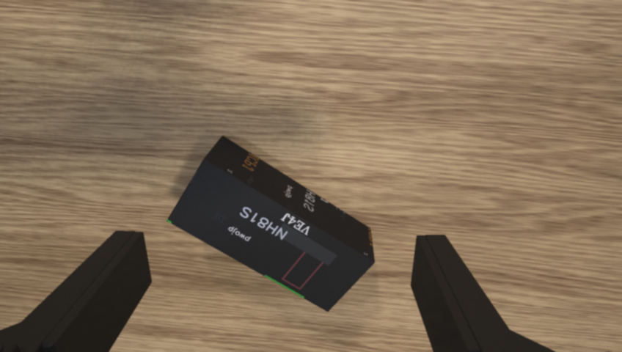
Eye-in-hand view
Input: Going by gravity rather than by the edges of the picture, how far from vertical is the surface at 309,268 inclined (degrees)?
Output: roughly 90 degrees
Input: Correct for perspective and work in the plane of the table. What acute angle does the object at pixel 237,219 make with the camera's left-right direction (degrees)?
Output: roughly 34 degrees
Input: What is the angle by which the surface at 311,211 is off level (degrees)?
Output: roughly 90 degrees
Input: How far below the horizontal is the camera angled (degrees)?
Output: roughly 64 degrees
